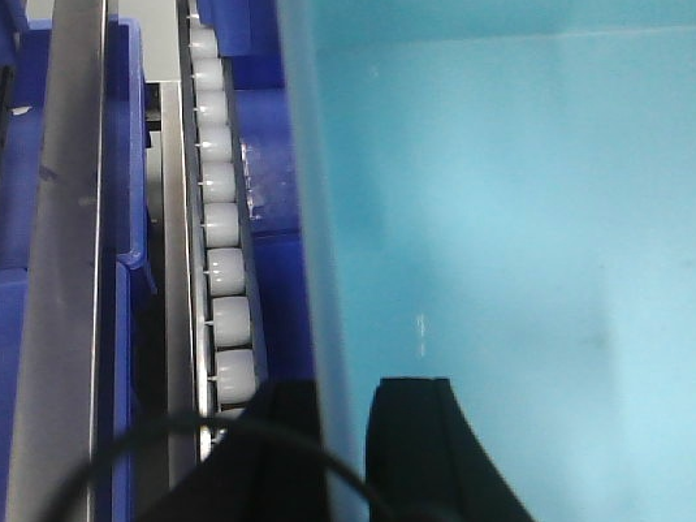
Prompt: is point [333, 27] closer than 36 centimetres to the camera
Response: yep

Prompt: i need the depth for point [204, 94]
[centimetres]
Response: It's about 46.4 centimetres away.

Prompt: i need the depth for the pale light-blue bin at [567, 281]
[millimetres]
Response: I'd estimate 212 millimetres.

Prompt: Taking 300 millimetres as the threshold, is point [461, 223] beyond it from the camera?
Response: nope

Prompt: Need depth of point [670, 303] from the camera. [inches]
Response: I'd estimate 8.2 inches.

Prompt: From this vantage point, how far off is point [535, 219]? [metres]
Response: Point [535, 219] sits about 0.213 metres away.

